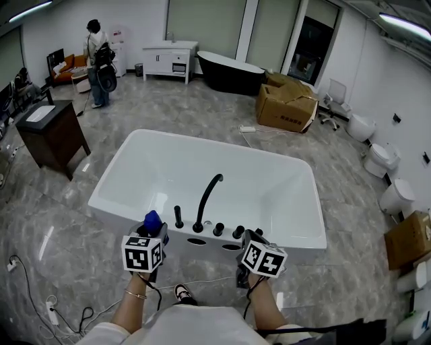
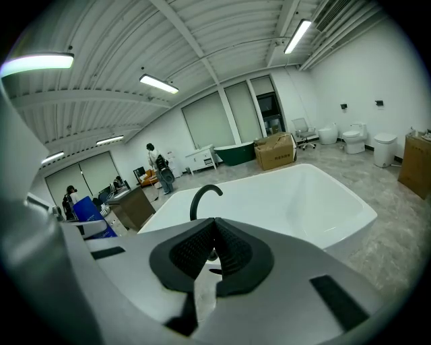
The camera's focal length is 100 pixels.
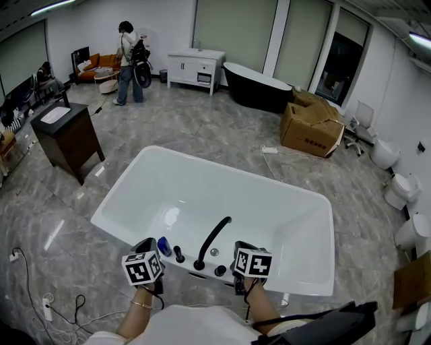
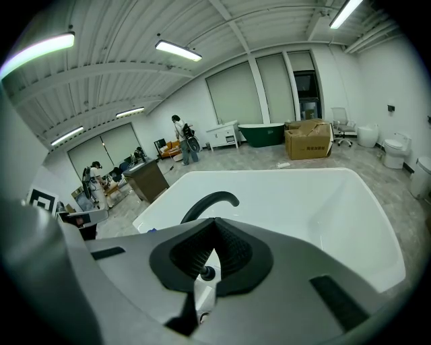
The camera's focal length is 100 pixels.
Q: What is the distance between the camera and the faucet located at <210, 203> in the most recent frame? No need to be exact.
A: 0.2 m or so.
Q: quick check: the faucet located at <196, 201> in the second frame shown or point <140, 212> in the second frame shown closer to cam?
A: It's the faucet located at <196, 201> in the second frame shown.
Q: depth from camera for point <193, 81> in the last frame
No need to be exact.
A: Estimated at 2.9 m.
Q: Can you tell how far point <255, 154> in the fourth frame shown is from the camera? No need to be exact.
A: I'd say 2.3 m.
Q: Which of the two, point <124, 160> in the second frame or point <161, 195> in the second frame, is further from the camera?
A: That would be point <124, 160> in the second frame.
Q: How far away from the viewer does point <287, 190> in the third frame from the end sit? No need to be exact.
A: I'd say 0.8 m.
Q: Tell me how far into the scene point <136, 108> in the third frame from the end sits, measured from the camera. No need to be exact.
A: Looks like 2.4 m.
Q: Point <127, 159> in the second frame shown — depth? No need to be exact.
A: 4.6 m from the camera.
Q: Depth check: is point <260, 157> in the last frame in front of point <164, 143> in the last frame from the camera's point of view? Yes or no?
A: yes
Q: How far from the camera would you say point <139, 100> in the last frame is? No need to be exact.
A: About 2.8 m.
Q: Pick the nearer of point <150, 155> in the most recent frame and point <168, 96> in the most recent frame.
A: That's point <168, 96> in the most recent frame.
